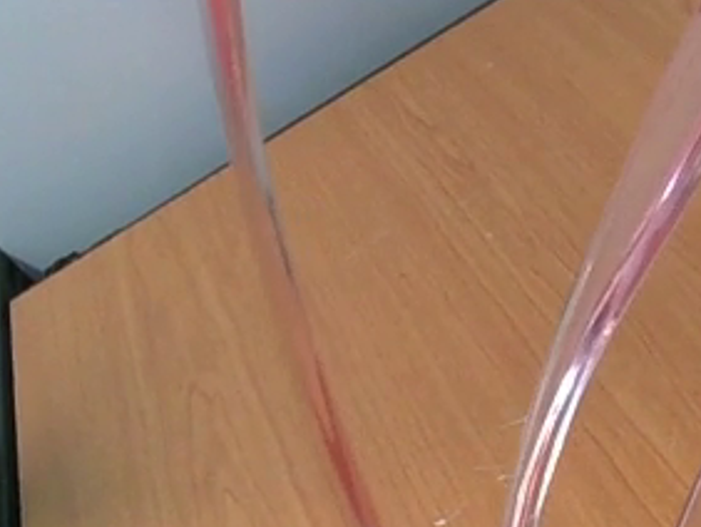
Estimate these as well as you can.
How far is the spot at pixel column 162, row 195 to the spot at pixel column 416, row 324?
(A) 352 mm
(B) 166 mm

A

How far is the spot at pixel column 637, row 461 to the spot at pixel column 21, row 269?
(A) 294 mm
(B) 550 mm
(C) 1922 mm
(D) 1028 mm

B

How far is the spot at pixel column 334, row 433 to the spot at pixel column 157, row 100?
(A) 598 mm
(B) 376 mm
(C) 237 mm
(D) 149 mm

B

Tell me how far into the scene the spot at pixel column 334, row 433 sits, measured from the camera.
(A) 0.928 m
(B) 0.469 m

B

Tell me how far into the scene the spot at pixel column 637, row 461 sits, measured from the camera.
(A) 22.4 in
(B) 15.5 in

B

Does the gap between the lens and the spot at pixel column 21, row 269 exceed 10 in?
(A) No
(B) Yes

B

